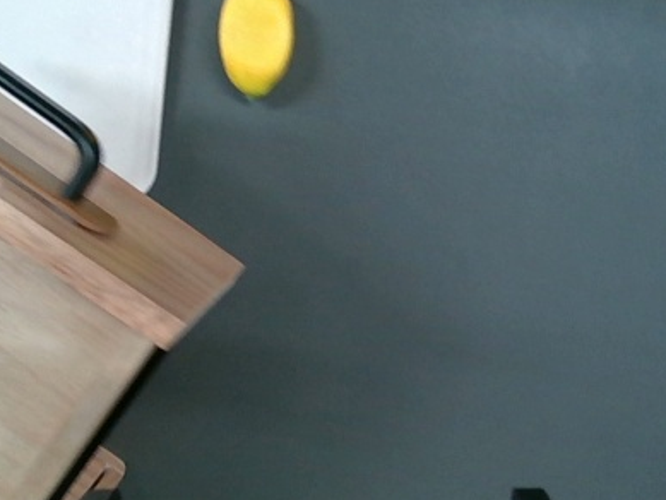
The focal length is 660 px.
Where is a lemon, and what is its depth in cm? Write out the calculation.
Pixel: (259, 12)
Endpoints: (220, 36), (293, 36)
Size in pixels = 293 - 220 = 73 px
Physical size ≈ 5.4 cm
Depth = focal length * physical size / size in pixels = 660 * 5.4 / 73 = 48.8 cm
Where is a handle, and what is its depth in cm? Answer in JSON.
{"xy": [83, 178], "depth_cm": 28.7}
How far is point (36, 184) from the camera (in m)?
0.28
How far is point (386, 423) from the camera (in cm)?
59.9
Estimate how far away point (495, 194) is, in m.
0.55
